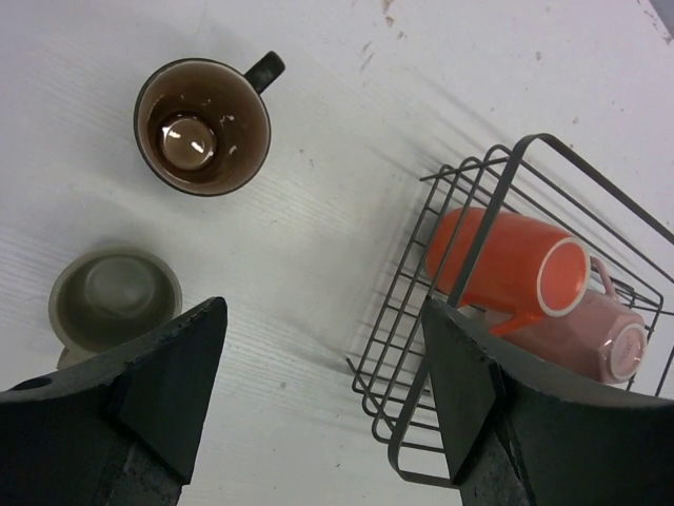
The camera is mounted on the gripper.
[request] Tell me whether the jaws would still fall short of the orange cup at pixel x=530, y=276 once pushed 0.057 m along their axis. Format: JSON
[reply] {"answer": true}
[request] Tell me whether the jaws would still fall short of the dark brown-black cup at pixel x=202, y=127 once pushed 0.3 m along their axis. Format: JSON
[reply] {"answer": false}
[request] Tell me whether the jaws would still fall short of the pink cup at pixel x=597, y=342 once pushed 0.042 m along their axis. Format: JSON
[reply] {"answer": true}
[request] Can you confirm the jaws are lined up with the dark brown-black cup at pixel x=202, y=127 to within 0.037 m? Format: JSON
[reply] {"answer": false}
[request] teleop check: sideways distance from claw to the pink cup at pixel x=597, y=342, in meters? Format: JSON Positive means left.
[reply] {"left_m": -0.204}
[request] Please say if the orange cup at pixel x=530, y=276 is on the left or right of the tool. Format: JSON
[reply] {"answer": "right"}
